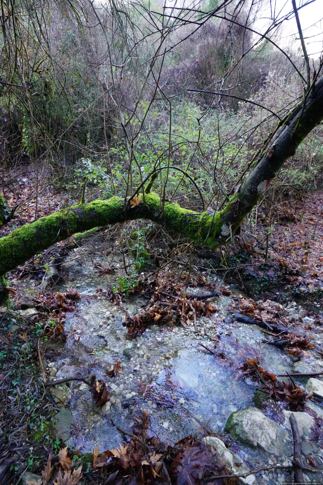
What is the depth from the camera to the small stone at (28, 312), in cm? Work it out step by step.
Edge pixels: (20, 314), (36, 309)
True size across the view ≈ 23.0 cm
Size in pixels = √((36 - 20)² + (314 - 309)²) = 17 px
Focal length ≈ 240 px
Distance = focal length × true size / size in pixels = 240 × 23.0 / 17 = 324.7 cm
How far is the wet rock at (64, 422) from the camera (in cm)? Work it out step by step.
Edge pixels: (63, 407), (59, 438)
True size across the view ≈ 28.3 cm
Size in pixels = √((63 - 59)² + (438 - 407)²) = 31 px
Distance = focal length × true size / size in pixels = 240 × 28.3 / 31 = 219.1 cm
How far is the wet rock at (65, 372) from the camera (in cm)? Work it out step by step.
Edge pixels: (54, 379), (74, 366)
True size across the view ≈ 27.8 cm
Size in pixels = √((74 - 54)² + (379 - 366)²) = 24 px
Distance = focal length × true size / size in pixels = 240 × 27.8 / 24 = 278.0 cm
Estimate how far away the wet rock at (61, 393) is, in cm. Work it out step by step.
Edge pixels: (55, 385), (66, 404)
True size across the view ≈ 22.6 cm
Size in pixels = √((66 - 55)² + (404 - 385)²) = 22 px
Distance = focal length × true size / size in pixels = 240 × 22.6 / 22 = 246.5 cm
